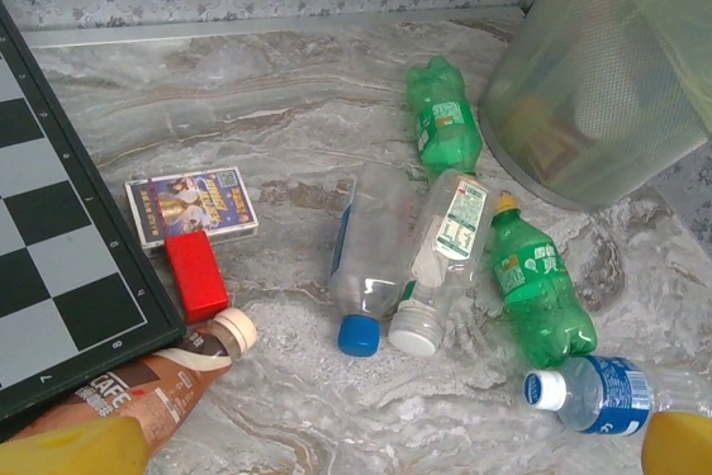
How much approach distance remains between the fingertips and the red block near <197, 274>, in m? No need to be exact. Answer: 0.24
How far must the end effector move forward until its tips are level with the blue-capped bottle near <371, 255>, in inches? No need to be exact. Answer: 11
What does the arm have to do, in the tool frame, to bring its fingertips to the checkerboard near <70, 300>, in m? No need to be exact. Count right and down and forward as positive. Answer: (-0.20, 0.08, 0.19)
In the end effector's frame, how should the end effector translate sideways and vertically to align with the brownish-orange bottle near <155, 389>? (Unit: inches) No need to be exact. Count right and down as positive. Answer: (-5, 5)
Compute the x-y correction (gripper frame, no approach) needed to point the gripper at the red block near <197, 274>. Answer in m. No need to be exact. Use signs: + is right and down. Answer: (-0.14, 0.09)
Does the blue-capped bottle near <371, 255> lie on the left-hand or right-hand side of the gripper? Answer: left
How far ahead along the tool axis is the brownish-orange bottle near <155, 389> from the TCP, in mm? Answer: 156
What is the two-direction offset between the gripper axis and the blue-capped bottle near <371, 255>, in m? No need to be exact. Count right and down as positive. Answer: (-0.01, 0.09)
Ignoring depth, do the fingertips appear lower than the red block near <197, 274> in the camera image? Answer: yes
